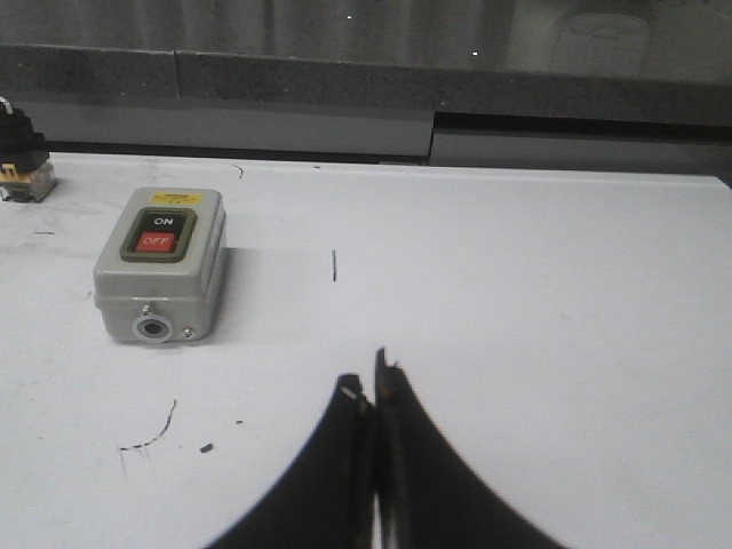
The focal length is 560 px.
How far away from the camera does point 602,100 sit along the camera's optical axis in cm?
49.5

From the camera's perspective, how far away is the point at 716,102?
504 millimetres

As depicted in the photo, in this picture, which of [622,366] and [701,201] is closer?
[622,366]

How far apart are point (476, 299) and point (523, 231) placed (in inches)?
4.05

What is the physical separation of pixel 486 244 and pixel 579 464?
19.3 centimetres

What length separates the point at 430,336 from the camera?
34.5 cm

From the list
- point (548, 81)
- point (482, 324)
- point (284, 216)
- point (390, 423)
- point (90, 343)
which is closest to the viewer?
point (390, 423)

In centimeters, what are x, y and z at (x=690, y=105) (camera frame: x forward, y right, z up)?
(50.5, 29.1, 13.8)

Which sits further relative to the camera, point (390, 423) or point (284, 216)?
point (284, 216)

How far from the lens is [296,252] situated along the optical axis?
407 mm

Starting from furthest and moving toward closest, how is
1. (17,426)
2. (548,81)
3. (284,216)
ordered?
(548,81)
(284,216)
(17,426)

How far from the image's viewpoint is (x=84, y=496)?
24.6 centimetres

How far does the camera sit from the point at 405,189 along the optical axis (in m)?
0.49

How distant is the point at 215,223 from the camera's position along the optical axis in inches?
13.71

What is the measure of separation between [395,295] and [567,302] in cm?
11.7

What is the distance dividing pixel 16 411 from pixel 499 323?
0.27 m

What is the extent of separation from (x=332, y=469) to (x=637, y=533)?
0.23 metres

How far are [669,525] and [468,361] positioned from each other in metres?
0.12

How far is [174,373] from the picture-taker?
30.6 cm

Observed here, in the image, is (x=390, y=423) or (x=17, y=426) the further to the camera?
(x=17, y=426)

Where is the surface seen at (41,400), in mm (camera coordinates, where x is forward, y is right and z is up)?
(286, -161, -70)

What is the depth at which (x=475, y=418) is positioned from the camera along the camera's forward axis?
0.30 metres

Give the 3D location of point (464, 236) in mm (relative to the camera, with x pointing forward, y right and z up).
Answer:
(441, 80, 20)
